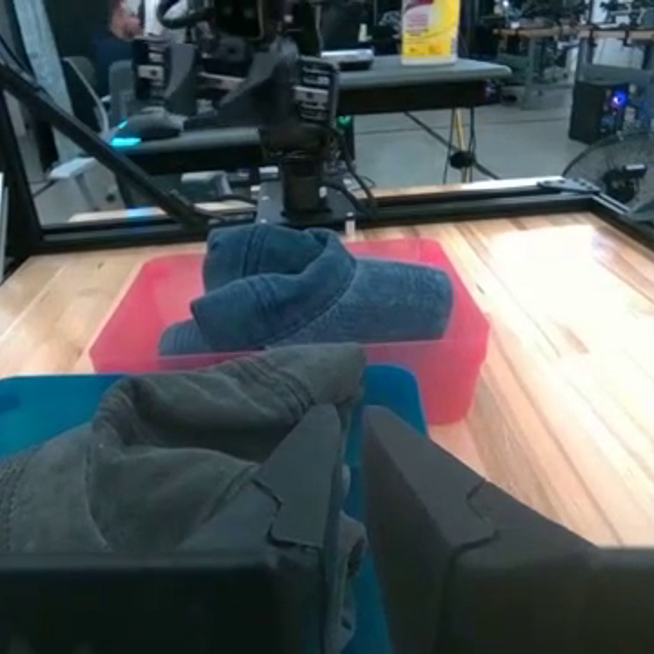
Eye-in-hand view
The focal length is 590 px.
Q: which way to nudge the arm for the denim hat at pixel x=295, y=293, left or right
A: Left!
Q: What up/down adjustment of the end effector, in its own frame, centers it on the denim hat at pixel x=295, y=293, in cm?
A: You'd move 5.8 centimeters down.
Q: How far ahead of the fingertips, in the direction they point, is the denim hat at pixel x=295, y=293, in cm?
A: Estimated 27.6 centimeters.
